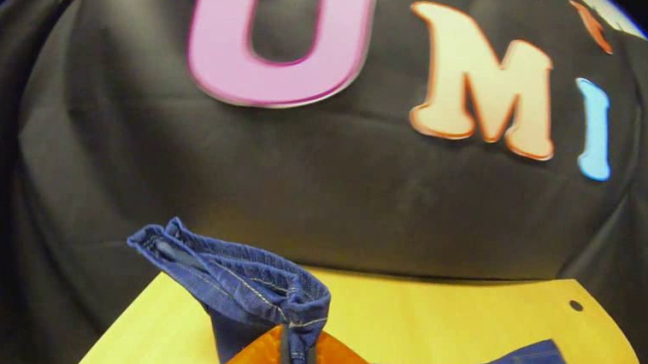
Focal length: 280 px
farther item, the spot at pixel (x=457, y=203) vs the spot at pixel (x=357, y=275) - The spot at pixel (x=357, y=275).
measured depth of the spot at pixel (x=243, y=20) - 32.4 cm.
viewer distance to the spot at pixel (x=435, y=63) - 34.6 cm.
